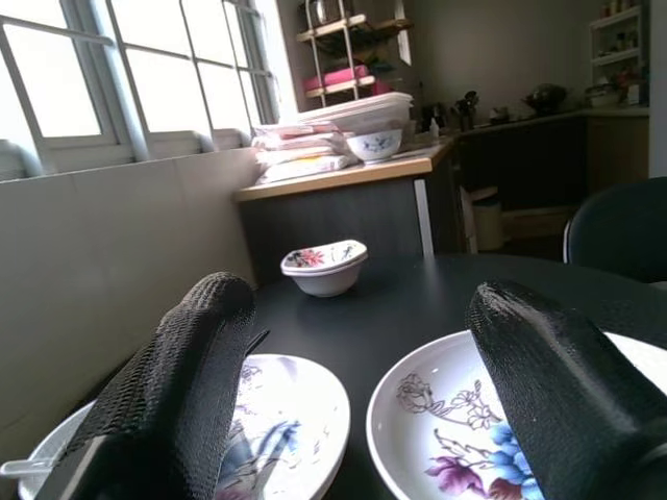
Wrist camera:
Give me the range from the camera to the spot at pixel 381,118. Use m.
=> The camera is 0.991 m from the spot at pixel 381,118.
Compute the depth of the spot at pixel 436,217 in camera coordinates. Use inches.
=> The camera is 33.2 in from the spot at pixel 436,217.
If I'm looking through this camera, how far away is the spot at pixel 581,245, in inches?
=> 30.7 in.
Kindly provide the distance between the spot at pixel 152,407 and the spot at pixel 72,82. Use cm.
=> 79.7 cm or so.
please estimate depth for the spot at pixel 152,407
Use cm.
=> Approximately 6.0 cm.
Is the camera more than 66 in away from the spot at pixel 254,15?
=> no
